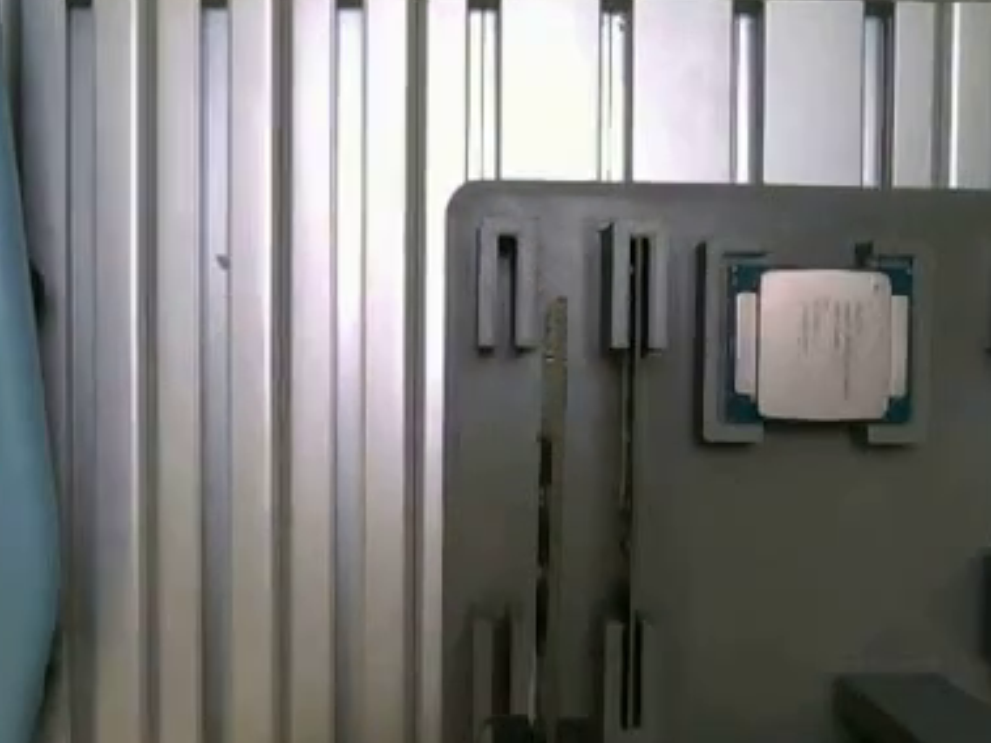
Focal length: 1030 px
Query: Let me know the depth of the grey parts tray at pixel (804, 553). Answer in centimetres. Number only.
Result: 30.3
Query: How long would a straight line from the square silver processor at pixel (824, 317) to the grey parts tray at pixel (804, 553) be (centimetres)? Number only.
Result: 6.9
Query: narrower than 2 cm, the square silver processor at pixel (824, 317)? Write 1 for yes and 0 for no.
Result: 0
